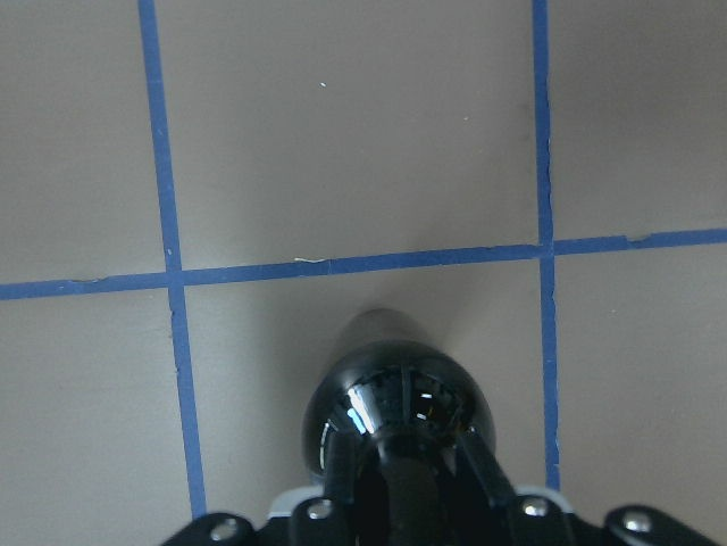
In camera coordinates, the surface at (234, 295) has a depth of 34 centimetres.
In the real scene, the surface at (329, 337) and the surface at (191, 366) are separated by 9 centimetres, point to point.
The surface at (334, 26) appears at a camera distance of 33 centimetres.
